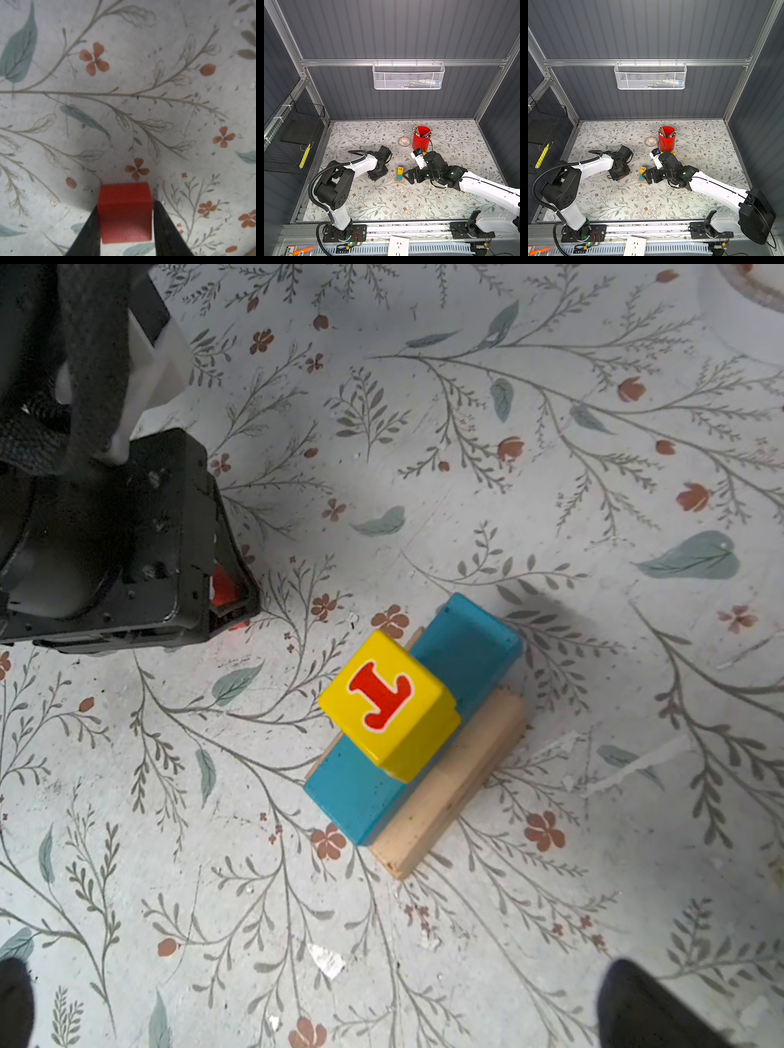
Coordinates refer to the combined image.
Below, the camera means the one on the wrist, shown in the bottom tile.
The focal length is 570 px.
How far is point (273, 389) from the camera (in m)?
0.33
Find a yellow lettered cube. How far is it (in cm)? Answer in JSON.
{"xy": [389, 703], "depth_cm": 16.7}
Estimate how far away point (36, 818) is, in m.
0.32
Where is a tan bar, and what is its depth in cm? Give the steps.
Location: (458, 777)
Opposite edges: (383, 865), (522, 697)
Apparent size = sqrt((522 - 383)^2 + (865 - 697)^2) = 218 px
Physical size: about 7.6 cm
Distance = focal length * physical size / apparent size = 570 * 7.6 / 218 = 19.9 cm
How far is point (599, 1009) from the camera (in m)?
0.10
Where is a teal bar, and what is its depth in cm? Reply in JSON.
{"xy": [467, 651], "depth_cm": 20.2}
